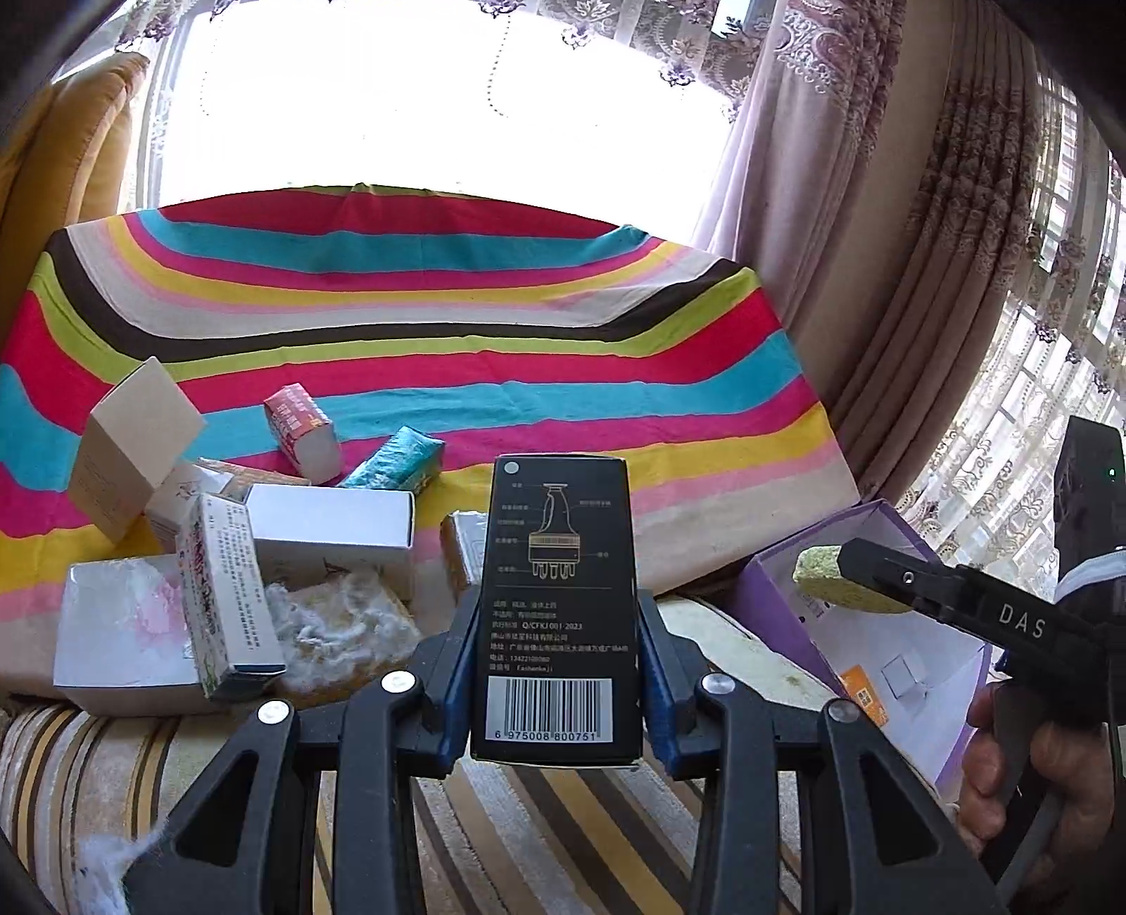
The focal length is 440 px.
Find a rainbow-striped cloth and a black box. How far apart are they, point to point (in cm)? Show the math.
Rainbow-striped cloth: at (423, 338), depth ≈ 41.7 cm
Black box: at (557, 606), depth ≈ 9.7 cm
Difference in the image plane ≈ 22.6 cm
Depth difference = 41.7 - 9.7 = 32.0 cm
Total distance = √(difference in the image plane² + depth difference²) = √(22.6² + 32.0²) = 39.2 cm
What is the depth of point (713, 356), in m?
0.520
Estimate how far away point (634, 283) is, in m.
0.602
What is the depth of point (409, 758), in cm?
6.3
